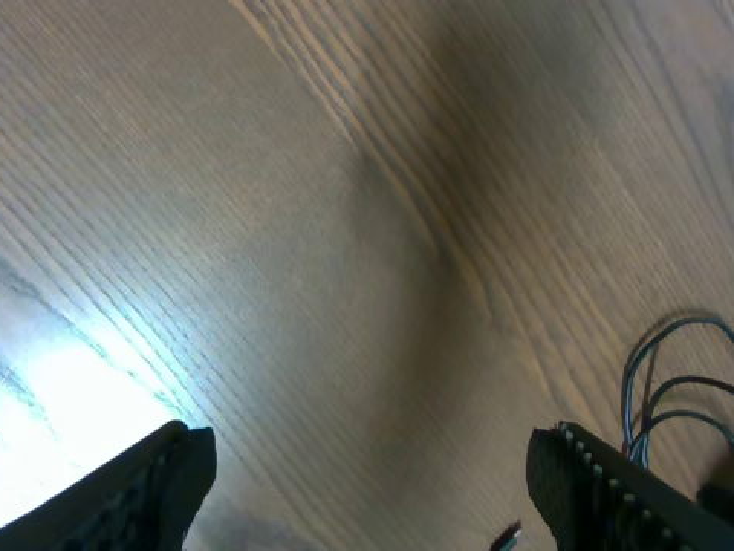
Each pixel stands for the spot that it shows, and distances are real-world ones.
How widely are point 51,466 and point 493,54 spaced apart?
371mm

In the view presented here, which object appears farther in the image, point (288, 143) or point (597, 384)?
point (597, 384)

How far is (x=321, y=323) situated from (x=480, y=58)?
0.202 metres

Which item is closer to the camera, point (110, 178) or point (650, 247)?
point (110, 178)

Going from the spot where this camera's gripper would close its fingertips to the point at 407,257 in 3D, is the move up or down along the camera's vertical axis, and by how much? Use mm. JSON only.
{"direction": "up", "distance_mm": 45}

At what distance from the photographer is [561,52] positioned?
338 millimetres

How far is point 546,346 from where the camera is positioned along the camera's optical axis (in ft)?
1.150

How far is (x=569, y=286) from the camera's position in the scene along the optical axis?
351mm

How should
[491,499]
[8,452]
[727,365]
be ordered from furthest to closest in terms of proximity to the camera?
[727,365] → [491,499] → [8,452]

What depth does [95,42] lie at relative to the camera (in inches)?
10.82

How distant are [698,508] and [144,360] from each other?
0.943ft

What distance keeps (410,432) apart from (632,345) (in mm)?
180

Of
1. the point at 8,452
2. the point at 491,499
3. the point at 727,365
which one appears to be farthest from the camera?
the point at 727,365

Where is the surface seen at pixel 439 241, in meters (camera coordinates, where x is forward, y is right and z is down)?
(0.327, 0.048, -0.023)

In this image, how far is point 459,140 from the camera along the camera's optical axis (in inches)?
12.82

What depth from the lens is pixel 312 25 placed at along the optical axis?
300mm

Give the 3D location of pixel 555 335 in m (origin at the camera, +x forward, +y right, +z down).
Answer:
(0.351, 0.135, 0.043)

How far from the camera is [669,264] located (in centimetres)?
36.9

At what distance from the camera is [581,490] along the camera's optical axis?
81mm

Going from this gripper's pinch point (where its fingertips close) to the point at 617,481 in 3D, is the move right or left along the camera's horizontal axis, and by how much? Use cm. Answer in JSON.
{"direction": "right", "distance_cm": 3.6}

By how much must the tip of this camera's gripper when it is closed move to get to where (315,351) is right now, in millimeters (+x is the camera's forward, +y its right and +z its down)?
(219, -32, 14)

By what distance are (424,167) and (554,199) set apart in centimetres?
9.8

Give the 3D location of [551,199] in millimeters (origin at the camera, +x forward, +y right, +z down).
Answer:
(343, 128, -53)

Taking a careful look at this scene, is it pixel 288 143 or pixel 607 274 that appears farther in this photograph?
pixel 607 274

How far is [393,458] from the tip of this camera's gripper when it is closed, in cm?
25.2

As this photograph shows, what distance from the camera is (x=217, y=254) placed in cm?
29.7

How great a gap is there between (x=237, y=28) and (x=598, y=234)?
0.905 feet
